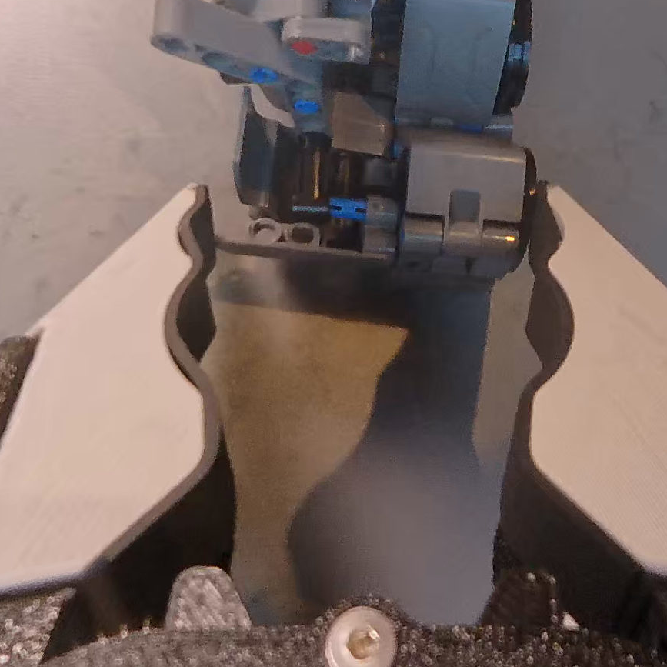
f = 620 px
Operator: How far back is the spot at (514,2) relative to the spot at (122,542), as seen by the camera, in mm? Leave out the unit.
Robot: 53
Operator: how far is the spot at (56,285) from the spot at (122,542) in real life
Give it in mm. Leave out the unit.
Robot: 99
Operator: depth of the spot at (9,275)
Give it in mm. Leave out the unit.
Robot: 150
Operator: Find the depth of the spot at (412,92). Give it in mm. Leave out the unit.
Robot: 126
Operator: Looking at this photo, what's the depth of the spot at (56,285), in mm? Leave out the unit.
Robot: 151
